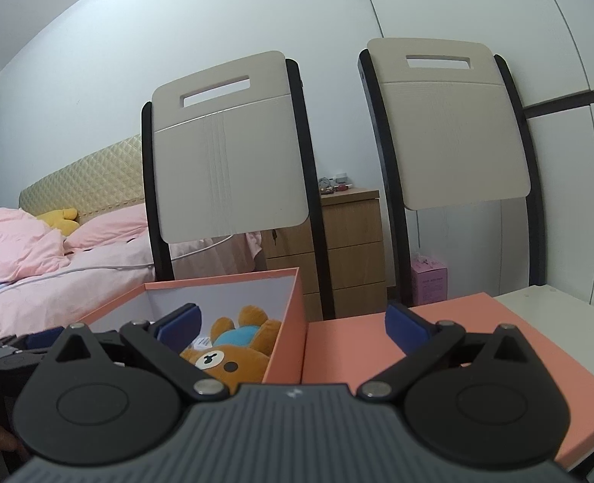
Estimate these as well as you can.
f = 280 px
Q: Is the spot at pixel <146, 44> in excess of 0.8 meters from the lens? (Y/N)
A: Y
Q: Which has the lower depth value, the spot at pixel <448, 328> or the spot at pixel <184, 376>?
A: the spot at pixel <184, 376>
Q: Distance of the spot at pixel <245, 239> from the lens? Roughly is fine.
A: 1.14 meters
